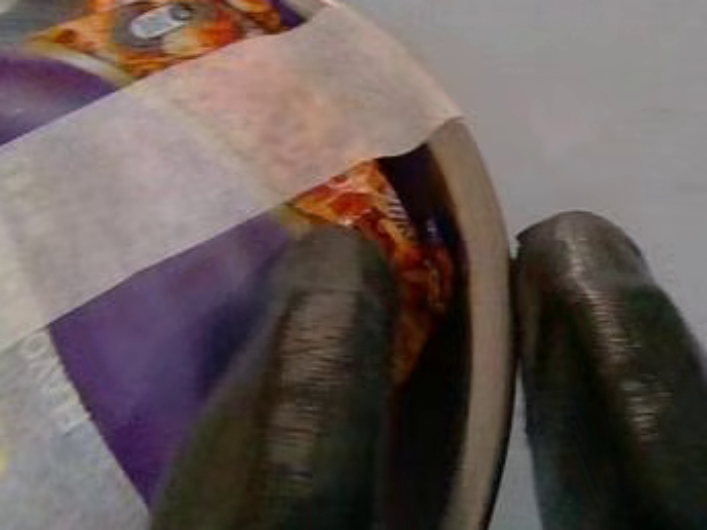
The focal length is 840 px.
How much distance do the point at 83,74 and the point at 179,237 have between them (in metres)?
0.038

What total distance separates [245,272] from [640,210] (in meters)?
0.079

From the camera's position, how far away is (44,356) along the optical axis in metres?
0.108

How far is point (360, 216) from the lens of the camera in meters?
0.112

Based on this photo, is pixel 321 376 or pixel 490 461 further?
pixel 490 461

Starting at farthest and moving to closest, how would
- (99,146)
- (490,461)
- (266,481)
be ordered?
(99,146), (490,461), (266,481)

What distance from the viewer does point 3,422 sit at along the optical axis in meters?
0.105

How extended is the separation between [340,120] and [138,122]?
0.030 metres

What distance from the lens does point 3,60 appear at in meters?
0.139

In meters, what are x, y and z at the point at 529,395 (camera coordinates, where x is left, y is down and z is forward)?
(-0.019, 0.014, 0.091)

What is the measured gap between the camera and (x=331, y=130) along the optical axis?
0.396 feet

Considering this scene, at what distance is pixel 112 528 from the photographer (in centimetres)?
9.8

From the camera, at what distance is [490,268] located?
0.102 m

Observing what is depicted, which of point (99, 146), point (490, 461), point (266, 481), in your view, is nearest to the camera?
point (266, 481)

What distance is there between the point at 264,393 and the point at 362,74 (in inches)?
2.85

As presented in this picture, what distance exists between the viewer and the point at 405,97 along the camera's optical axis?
0.413ft

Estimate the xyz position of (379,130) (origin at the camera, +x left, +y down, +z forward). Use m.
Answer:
(-0.004, -0.020, 0.121)

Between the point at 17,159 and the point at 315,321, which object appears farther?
the point at 17,159

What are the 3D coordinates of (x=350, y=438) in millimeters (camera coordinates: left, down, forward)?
(0, 13, 66)

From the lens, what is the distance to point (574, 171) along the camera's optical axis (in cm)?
15.6

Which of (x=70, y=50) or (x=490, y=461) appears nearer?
(x=490, y=461)

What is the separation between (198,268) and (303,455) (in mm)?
51

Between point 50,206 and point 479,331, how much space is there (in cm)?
6.3
